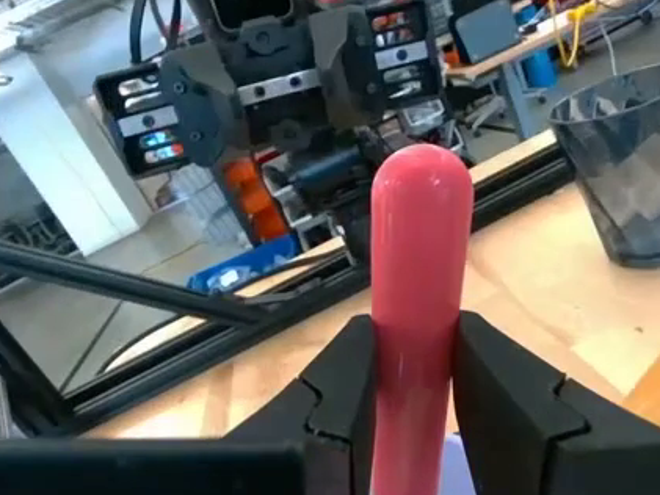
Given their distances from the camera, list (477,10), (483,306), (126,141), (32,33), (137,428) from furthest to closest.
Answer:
(32,33) > (477,10) > (137,428) > (483,306) > (126,141)

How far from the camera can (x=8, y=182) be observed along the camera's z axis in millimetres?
4815

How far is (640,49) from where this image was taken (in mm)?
3783

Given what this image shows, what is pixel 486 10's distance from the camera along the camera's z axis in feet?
6.458

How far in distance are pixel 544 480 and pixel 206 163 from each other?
9.67 inches

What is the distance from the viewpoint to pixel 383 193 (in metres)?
0.098

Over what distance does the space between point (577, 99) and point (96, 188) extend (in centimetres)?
520.6

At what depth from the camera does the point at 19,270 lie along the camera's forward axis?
1.470 feet

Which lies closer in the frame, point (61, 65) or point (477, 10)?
point (477, 10)

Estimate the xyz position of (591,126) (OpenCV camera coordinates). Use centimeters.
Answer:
(15.8, -7.3, 29.7)

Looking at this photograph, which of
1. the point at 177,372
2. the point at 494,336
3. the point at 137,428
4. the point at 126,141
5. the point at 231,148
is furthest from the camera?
the point at 177,372

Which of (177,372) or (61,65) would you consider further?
(61,65)

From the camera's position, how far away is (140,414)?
18.88 inches

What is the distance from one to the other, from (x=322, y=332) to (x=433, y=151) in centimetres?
37.4

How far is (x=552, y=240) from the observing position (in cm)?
41.3

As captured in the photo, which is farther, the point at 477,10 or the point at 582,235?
the point at 477,10

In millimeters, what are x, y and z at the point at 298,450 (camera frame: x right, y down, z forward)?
(-2, 14, 36)

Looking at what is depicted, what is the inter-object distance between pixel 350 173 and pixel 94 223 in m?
5.124

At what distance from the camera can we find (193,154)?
0.273 metres

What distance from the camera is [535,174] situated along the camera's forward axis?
497 mm

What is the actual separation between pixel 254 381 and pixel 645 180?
0.330 metres

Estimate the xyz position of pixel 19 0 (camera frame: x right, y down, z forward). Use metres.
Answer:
(-2.480, -1.980, 4.204)

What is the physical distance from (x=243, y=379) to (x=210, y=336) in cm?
8.9
